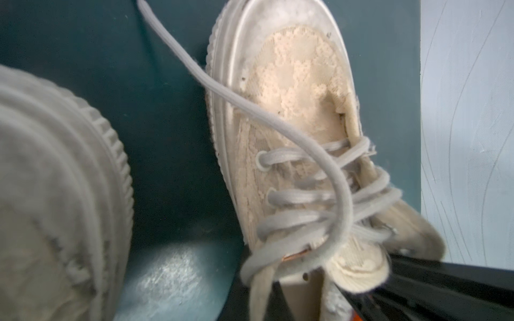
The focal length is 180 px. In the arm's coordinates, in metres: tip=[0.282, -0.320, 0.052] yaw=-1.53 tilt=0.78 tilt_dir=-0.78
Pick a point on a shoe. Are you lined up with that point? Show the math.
Shoe: at (67, 201)
Spot straight below the gripper: (221, 234)
Error right in the picture ~ -0.072 m
Error up in the picture ~ 0.037 m
Picture right, in the arm's axes = (cos(yaw), sin(yaw)) = (cos(-1.53), sin(-1.53)) = (0.041, -0.999)
Picture up, in the arm's axes = (-sin(yaw), cos(yaw)) = (0.999, 0.041)
Move = error right * picture right + error up * picture up = -0.072 * (0.041, -0.999) + 0.037 * (0.999, 0.041) = (0.034, 0.073) m
Target = tip + move = (0.282, -0.320) + (0.034, 0.073) = (0.316, -0.247) m
Distance to move = sqrt(0.034**2 + 0.073**2) = 0.081 m
Lined up (within 0.02 m)? 0.081 >= 0.02, so no
